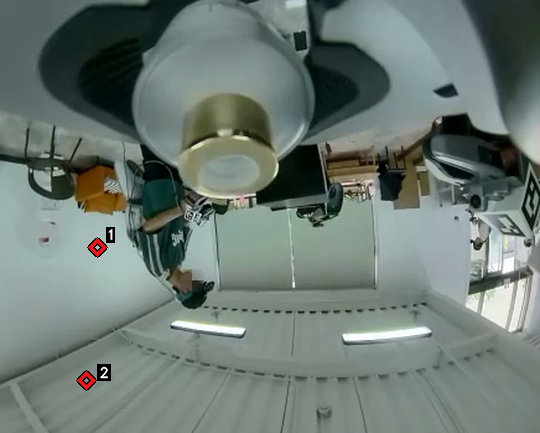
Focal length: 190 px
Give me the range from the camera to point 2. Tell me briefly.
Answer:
From where the picture was taken, point 2 is about 1.01 m away.
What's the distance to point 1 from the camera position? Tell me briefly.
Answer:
The estimated depth of point 1 from the camera is 2.06 m.
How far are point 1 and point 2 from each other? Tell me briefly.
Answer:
In the real scene, point 1 and point 2 are separated by 1.93 m, point to point.
